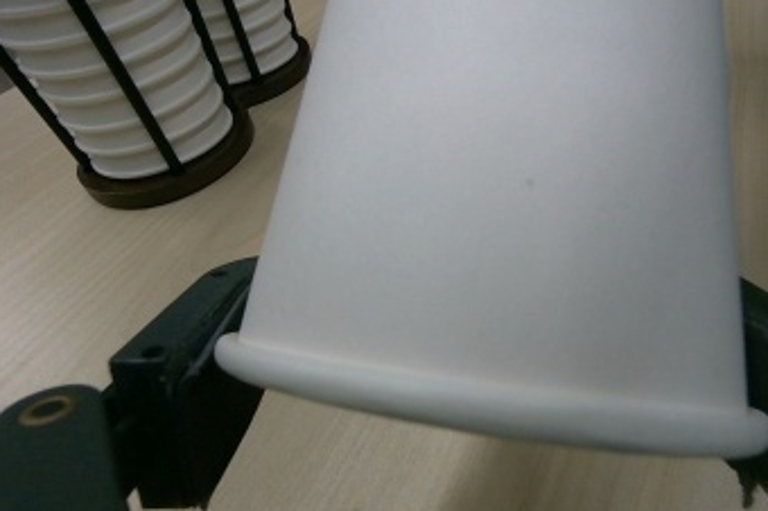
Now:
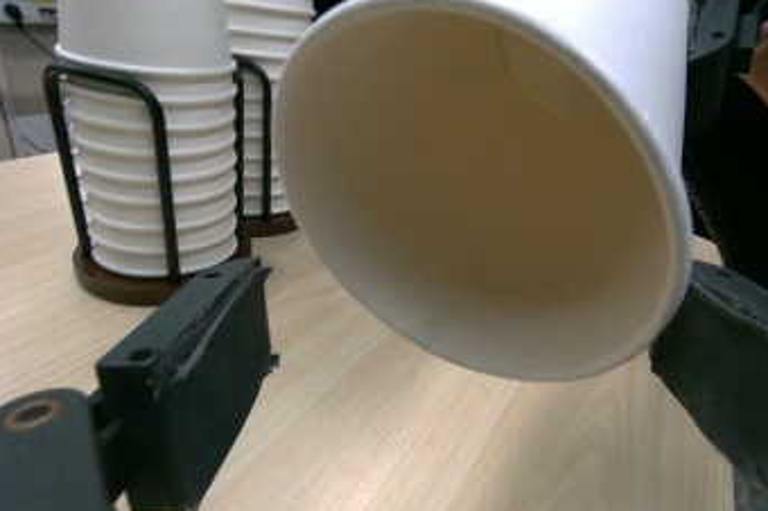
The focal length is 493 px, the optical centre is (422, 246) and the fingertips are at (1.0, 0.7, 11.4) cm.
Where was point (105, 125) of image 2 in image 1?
[20, 15]
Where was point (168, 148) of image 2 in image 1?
[101, 24]
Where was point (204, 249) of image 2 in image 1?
[196, 131]
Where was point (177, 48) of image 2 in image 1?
out of view
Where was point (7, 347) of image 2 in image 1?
[47, 274]
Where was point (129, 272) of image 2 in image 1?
[131, 175]
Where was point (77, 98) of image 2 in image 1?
out of view
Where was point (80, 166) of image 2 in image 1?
[28, 74]
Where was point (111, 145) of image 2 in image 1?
[41, 38]
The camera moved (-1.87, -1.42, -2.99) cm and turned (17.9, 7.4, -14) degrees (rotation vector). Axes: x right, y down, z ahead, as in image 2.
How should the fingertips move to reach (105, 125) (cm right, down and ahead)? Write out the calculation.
Same point in image 1: (20, 15)
Lens distortion: small
With the camera's turn undone = (20, 15) rotated by (-17.9, -7.4, 14) degrees = (14, 75)
Parallax in x = 14 - 105 = -91 px
Pixels from centre = 14 - 422 = -408 px
Depth = (focal length * move right - pixels from centre * move ahead) / parallax = (493 * (-1.87) - (-408) * (-2.99)) / (-91) = (-921.91 - 1219.92) / (-91) = -2141.83 / (-91) = 23.5 cm
Right of the camera ~ -15.3 cm
Down from the camera ~ -5.8 cm
Offset = (right, down, depth) - fingertips = (-15.3, -5.8, 23.5) - (1.0, 0.7, 11.4) = (-16.3, -6.5, 12.1) cm
If I closed now, would that point be between the fingertips? no
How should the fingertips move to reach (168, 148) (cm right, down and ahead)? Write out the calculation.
Same point in image 1: (101, 24)
Lens distortion: small
With the camera's turn undone = (101, 24) rotated by (-17.9, -7.4, 14) degrees = (91, 105)
Parallax in x = 91 - 168 = -77 px
Pixels from centre = 91 - 422 = -331 px
Depth = (focal length * move right - pixels from centre * move ahead) / parallax = (493 * (-1.87) - (-331) * (-2.99)) / (-77) = (-921.91 - 989.69) / (-77) = -1911.6 / (-77) = 24.8 cm
Right of the camera = (x - centre x) * depth / focal length = (168 - 422) * 24.8 / 493 = -12.8 cm
Down from the camera = (y - centre y) * depth / focal length = (148 - 246) * 24.8 / 493 = -4.9 cm
Offset = (right, down, depth) - fingertips = (-12.8, -4.9, 24.8) - (1.0, 0.7, 11.4) = (-13.8, -5.6, 13.4) cm
If I closed now, would that point be between the fingertips? no
